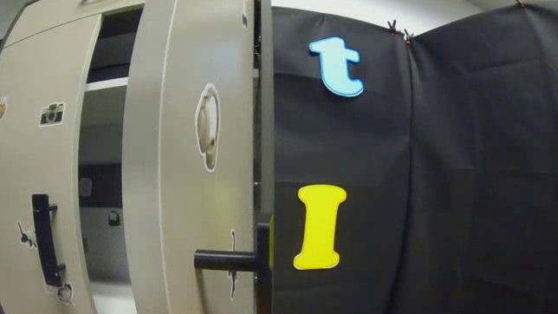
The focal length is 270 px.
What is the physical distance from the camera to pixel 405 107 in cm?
81.6

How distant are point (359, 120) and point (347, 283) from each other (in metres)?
0.569

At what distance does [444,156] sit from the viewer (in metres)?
0.690

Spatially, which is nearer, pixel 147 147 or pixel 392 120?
pixel 147 147

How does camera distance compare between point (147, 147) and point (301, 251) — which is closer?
point (147, 147)

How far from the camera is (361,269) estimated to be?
722 millimetres

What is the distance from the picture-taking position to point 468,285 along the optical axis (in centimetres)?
51.4

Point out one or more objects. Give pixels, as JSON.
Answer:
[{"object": "headphone sticker", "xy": [206, 128]}]

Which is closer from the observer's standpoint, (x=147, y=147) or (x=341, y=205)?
(x=147, y=147)

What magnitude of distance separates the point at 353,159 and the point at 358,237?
26.2cm

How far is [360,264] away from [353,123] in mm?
489

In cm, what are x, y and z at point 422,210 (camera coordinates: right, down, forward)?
(46.0, 16.1, 72.4)

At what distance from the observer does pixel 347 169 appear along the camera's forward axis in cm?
73.8

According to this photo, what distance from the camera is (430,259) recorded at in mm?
657

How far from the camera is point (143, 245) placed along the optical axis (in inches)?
3.29

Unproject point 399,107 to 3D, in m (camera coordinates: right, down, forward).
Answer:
(0.411, -0.214, 0.813)

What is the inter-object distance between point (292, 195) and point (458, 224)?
20.39 inches

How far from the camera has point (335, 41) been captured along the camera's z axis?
77.7 centimetres
